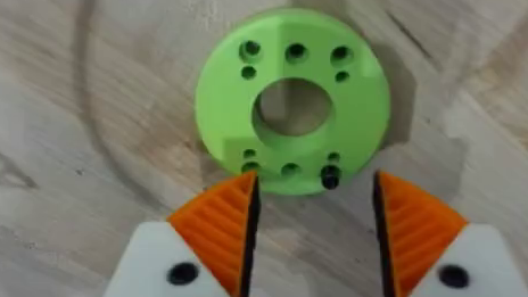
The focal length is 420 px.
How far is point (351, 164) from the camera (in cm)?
20.0
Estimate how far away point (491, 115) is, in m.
0.211
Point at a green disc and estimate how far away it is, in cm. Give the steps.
Location: (291, 42)
Opposite edges: (210, 55), (378, 147)
Span in pixels = √((378 - 210)² + (147 - 55)²) = 192 px
Physical span ≈ 8.5 cm
Depth = focal length × physical span / span in pixels = 420 × 8.5 / 192 = 18.6 cm
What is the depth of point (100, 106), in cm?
20.3
